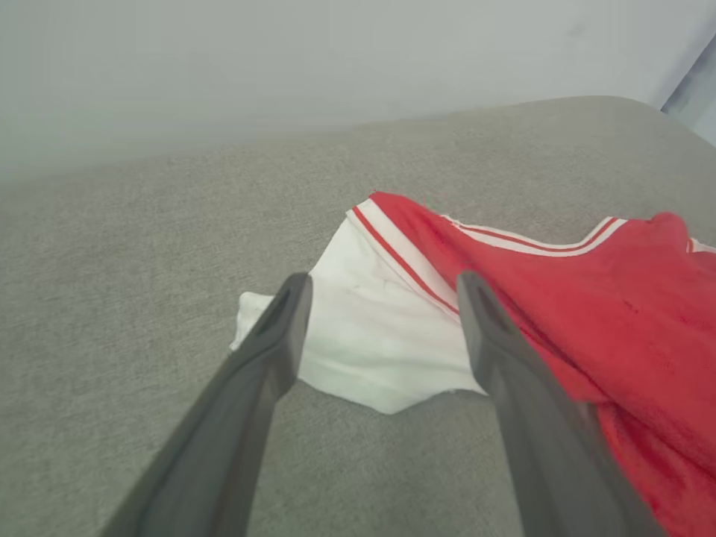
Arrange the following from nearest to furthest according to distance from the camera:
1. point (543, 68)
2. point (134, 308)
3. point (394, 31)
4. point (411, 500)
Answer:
1. point (411, 500)
2. point (134, 308)
3. point (394, 31)
4. point (543, 68)

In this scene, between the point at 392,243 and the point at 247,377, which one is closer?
the point at 247,377

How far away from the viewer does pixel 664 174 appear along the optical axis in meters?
0.335

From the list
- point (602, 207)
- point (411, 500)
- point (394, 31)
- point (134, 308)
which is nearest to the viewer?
point (411, 500)

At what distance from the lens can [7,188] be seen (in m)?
0.268

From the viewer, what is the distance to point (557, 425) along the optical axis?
5.9cm

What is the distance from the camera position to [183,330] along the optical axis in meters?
0.196

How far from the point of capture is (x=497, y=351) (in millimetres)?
75

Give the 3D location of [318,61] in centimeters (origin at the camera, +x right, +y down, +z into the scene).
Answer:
(-5.1, -26.4, 46.0)

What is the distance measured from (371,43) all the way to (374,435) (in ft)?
1.569

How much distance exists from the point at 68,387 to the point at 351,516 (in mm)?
140

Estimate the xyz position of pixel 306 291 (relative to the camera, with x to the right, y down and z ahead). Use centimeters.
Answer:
(-1.3, 0.6, 9.7)

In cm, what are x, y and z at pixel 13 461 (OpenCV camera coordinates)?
(-14.1, 7.9, 15.6)

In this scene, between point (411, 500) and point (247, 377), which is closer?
point (247, 377)

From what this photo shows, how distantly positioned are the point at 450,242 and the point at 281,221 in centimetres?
11.6

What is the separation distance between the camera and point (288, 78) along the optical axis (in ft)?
1.519

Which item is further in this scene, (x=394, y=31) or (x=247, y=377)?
(x=394, y=31)

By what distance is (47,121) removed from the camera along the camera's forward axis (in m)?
0.401

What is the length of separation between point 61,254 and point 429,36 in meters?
0.494

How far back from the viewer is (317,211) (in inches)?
10.17

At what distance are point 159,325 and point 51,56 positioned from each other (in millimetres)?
347

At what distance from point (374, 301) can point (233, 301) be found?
0.256 feet

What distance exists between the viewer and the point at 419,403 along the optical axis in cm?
17.9
